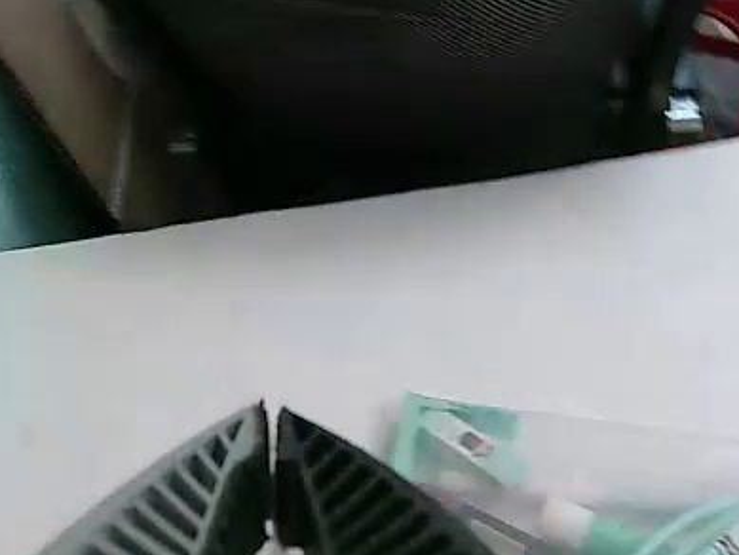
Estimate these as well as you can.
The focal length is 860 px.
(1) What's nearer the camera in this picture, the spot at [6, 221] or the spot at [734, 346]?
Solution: The spot at [734, 346].
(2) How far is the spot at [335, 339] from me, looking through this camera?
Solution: 21 inches.
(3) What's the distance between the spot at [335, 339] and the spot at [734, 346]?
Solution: 9 inches.
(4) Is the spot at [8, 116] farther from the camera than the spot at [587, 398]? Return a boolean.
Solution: True
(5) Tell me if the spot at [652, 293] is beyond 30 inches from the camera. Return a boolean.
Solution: False
